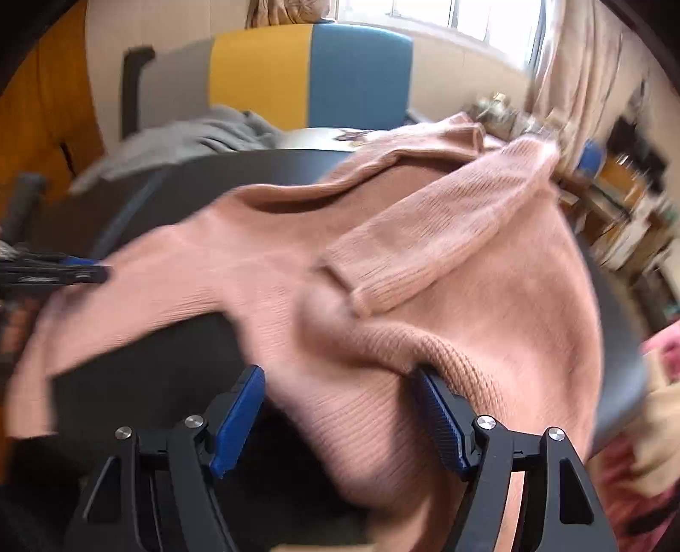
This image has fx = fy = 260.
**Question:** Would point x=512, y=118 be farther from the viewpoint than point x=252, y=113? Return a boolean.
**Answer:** true

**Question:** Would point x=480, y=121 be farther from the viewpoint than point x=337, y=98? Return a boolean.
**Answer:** true

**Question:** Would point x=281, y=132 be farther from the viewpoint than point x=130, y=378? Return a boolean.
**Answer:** true

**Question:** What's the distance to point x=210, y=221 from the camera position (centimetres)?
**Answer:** 27.8 cm

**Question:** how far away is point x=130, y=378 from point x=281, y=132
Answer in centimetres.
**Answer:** 90.5 cm

